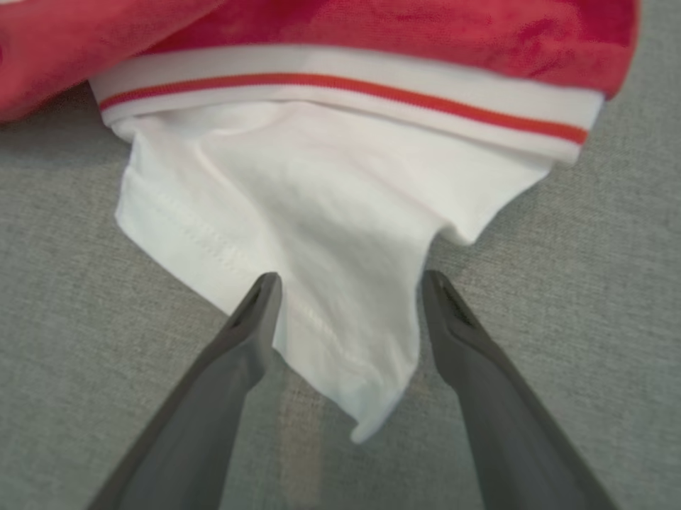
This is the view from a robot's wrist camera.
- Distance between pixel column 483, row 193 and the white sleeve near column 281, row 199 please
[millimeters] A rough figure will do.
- 56 millimeters
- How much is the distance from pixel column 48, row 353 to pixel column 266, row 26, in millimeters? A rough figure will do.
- 126 millimeters
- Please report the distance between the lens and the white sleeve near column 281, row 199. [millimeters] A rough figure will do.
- 102 millimeters
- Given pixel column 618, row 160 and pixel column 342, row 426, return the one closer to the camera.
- Pixel column 342, row 426
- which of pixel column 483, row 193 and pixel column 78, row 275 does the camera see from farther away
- Pixel column 78, row 275
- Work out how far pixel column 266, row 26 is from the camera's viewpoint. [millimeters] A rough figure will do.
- 101 millimeters
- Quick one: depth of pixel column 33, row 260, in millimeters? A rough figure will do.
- 119 millimeters
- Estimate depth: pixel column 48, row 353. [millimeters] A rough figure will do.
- 112 millimeters
